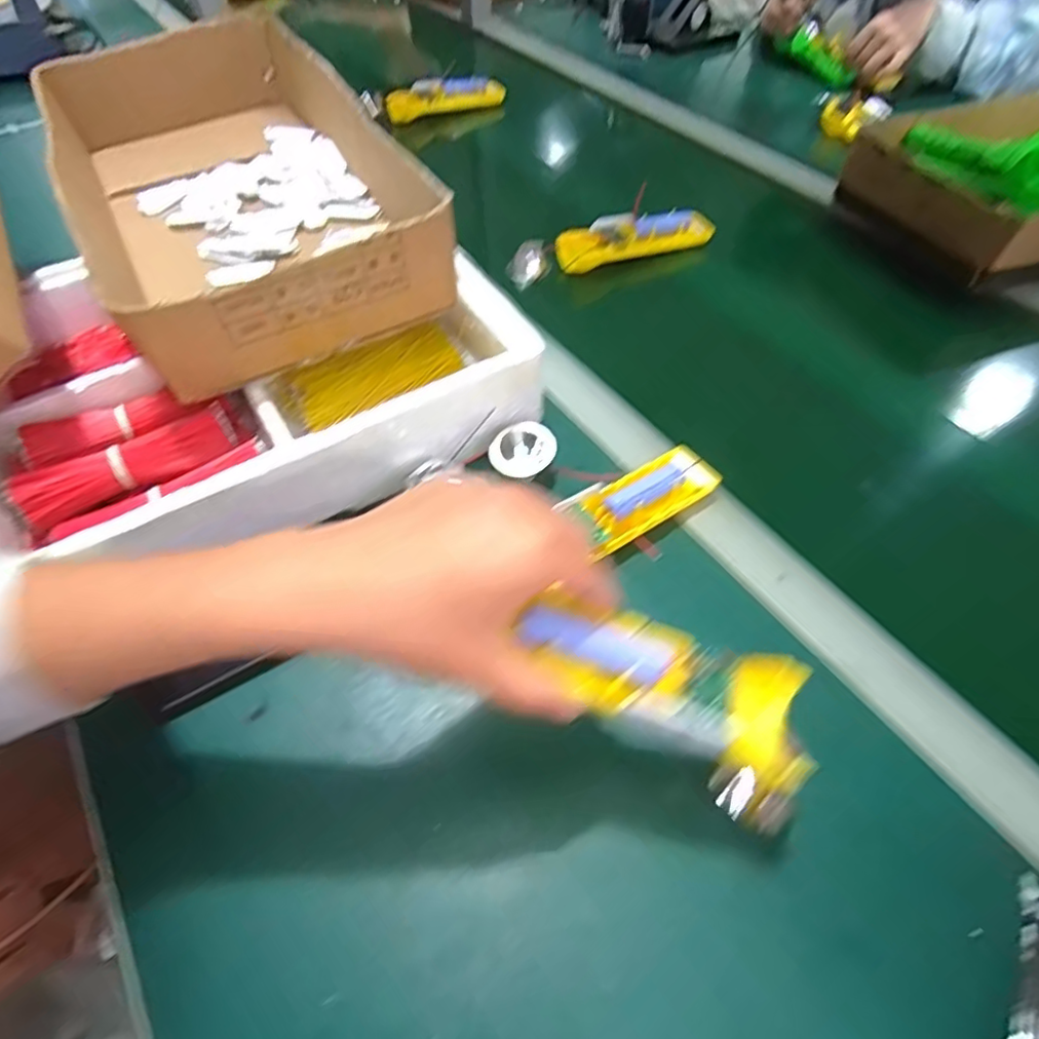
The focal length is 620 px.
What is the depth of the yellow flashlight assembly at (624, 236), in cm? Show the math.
Opposite edges: (506, 271), (711, 222)
Actual size ≈ 22.1 cm
Size in pixels = √((711 − 506)² + (271 − 222)²) = 211 px
Distance = focal length × actual size / size in pixels = 620 × 22.1 / 211 = 64.9 cm
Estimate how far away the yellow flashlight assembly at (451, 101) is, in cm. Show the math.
Opposite edges: (383, 109), (504, 86)
Actual size ≈ 17.6 cm
Size in pixels = √((504 − 383)² + (109 − 86)²) = 123 px
Distance = focal length × actual size / size in pixels = 620 × 17.6 / 123 = 88.7 cm
